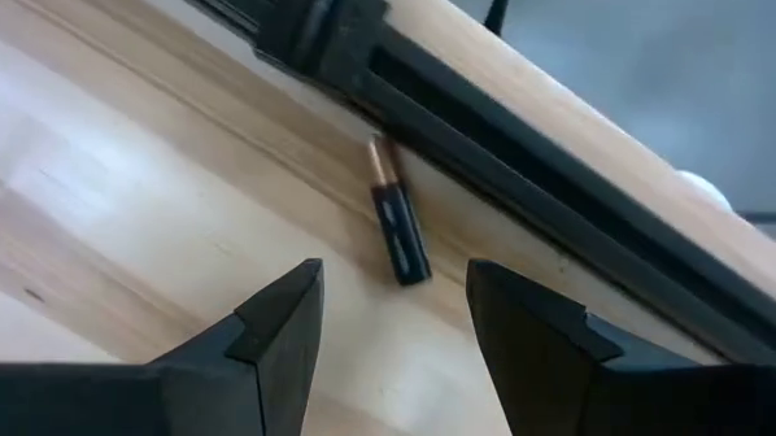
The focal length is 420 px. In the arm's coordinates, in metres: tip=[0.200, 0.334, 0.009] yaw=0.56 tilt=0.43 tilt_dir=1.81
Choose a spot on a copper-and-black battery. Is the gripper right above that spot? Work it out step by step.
Copper-and-black battery: at (393, 208)
Going straight down, the gripper lands at: (391, 274)
Gap right in the picture: about 0.000 m
Gap up in the picture: about 0.019 m
Picture right, in the arm's axes = (cos(yaw), sin(yaw)) = (cos(0.56), sin(0.56)) = (0.847, 0.531)
Picture up, in the arm's axes = (-sin(yaw), cos(yaw)) = (-0.531, 0.847)
Move = gap right * picture right + gap up * picture up = 0.000 * (0.847, 0.531) + 0.019 * (-0.531, 0.847) = (-0.010, 0.016) m
New position = tip + move = (0.200, 0.334) + (-0.010, 0.016) = (0.190, 0.350) m
Distance to move = sqrt((-0.010)^2 + 0.016^2) = 0.019 m
Lined up (within 0.02 m)? 0.019 < 0.02, so yes
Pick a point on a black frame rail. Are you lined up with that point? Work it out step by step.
Black frame rail: at (306, 12)
Going straight down, the gripper lands at: (391, 274)
Gap right in the picture: about -0.026 m
Gap up in the picture: about 0.066 m
Picture right, in the arm's axes = (cos(yaw), sin(yaw)) = (cos(0.56), sin(0.56)) = (0.847, 0.531)
Picture up, in the arm's axes = (-sin(yaw), cos(yaw)) = (-0.531, 0.847)
Move = gap right * picture right + gap up * picture up = -0.026 * (0.847, 0.531) + 0.066 * (-0.531, 0.847) = (-0.057, 0.042) m
New position = tip + move = (0.200, 0.334) + (-0.057, 0.042) = (0.143, 0.376) m
Distance to move = sqrt((-0.057)^2 + 0.042^2) = 0.071 m
Lined up (within 0.02 m)? 0.071 >= 0.02, so no
